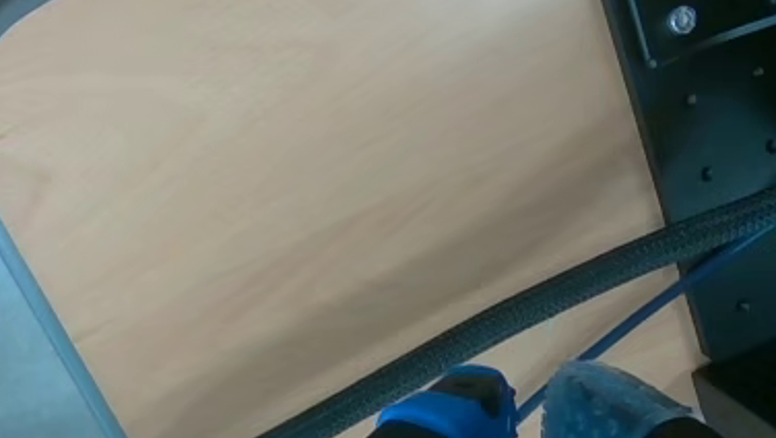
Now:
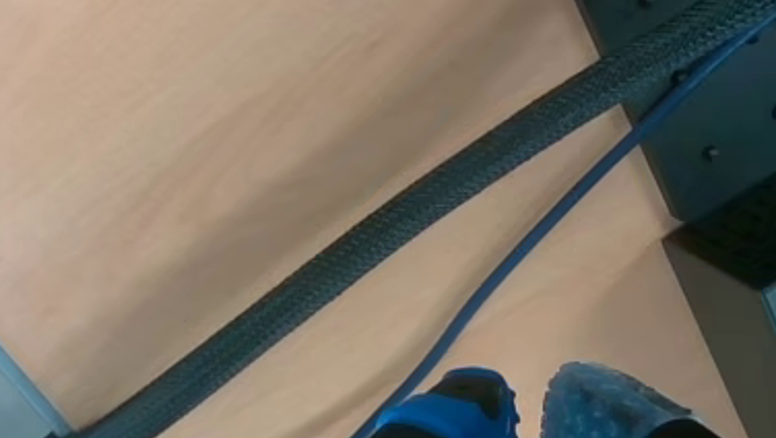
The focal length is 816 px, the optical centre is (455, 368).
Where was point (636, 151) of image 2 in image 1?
[682, 297]
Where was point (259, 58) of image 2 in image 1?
[380, 176]
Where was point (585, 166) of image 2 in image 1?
[636, 302]
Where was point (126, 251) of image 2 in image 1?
[232, 324]
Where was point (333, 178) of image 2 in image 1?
[424, 285]
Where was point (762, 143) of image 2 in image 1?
out of view
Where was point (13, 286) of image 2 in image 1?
[124, 341]
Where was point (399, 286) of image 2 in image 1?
hidden
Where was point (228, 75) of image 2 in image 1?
[351, 186]
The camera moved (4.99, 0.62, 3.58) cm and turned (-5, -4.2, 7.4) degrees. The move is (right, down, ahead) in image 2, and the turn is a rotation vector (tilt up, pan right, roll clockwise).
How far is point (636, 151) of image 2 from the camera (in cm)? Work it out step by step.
Match in image 1: (682, 297)
Lens distortion: small
Without the rotation = (682, 297) rotated by (5, 4.2, -7.4) degrees = (735, 188)
Shift in x = 735 - 636 = 99 px
Pixels from centre = 735 - 455 = 280 px
Depth = (focal length * move right - pixels from centre * move ahead) / shift = (816 * 4.99 - 280 * 3.58) / 99 = (4071.84 - 1002.4) / 99 = 3069.44 / 99 = 31.0 cm
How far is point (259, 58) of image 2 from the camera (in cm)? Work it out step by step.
Match in image 1: (380, 176)
Lens distortion: small
Without the rotation = (380, 176) rotated by (5, 4.2, -7.4) degrees = (410, 108)
Shift in x = 410 - 259 = 151 px
Pixels from centre = 410 - 455 = -45 px
Depth = (focal length * move right - pixels from centre * move ahead) / shift = (816 * 4.99 - (-45) * 3.58) / 151 = (4071.84 - (-161.1)) / 151 = 4232.94 / 151 = 28.0 cm
